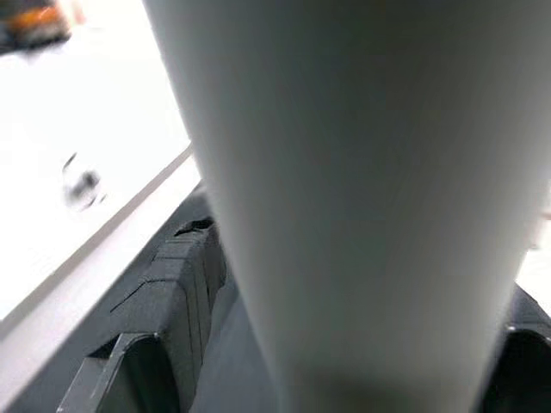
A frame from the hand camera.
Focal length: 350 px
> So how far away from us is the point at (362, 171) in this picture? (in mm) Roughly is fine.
45
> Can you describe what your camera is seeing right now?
A large, smooth, pale grey rounded object fills the middle of my view, very close to the camera and narrowing toward the bottom. Dark, ridged gripper parts show at the lower left and lower right. Behind them is a bright, washed-out white surface, with a blurry orange and dark item at the top left.
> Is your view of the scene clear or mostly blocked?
Mostly blocked
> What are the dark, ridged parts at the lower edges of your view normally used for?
Gripping and holding objects
